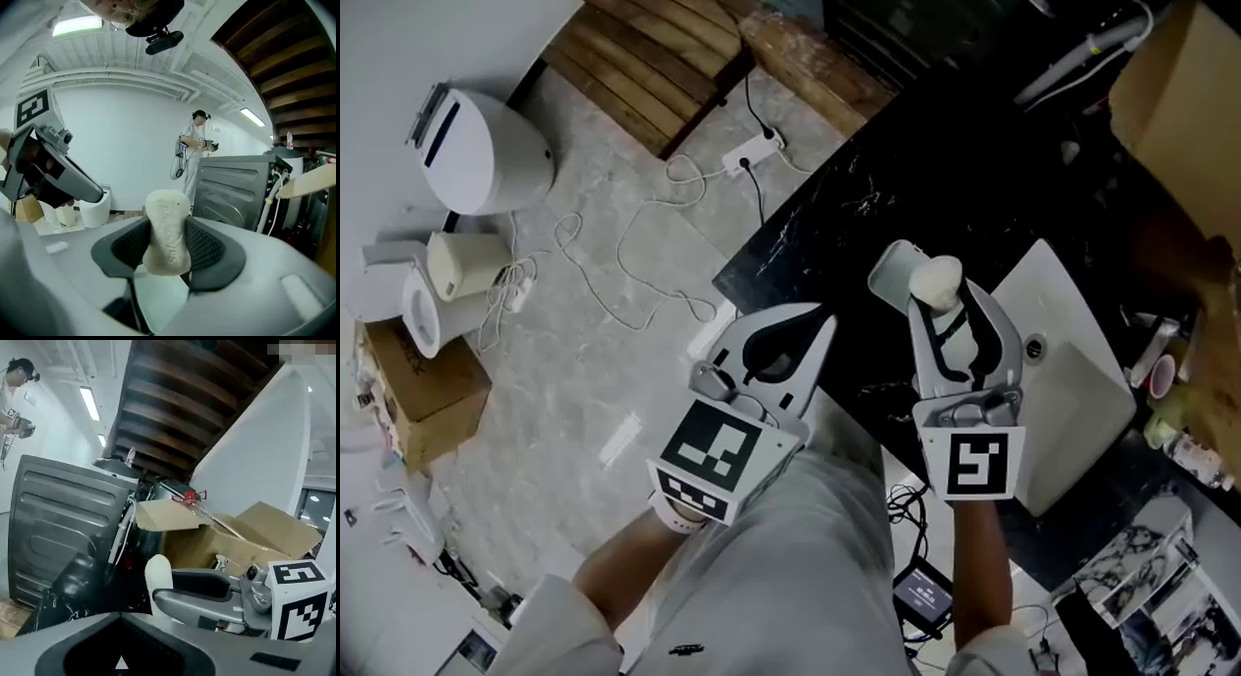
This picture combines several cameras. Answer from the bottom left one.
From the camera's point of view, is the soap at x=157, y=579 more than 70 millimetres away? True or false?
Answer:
true
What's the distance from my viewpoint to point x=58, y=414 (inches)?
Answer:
It's roughly 87.7 inches from the lens.
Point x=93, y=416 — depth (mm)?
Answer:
About 2909 millimetres from the camera.
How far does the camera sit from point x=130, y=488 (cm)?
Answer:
The camera is 58.3 centimetres from point x=130, y=488.
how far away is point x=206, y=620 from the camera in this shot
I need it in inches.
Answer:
Somewhere near 5.0 inches.
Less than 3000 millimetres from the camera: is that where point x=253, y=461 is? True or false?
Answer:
true
